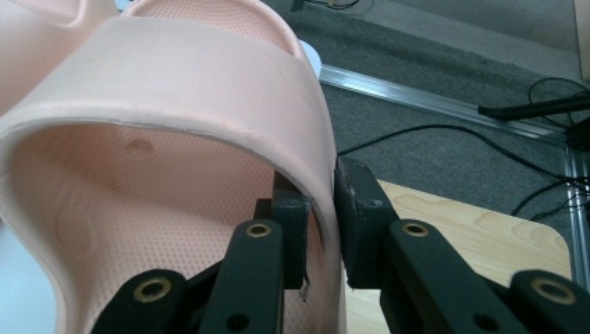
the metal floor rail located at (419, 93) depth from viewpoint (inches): 48.0
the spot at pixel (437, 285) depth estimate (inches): 2.1
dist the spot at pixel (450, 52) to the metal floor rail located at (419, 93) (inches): 11.6
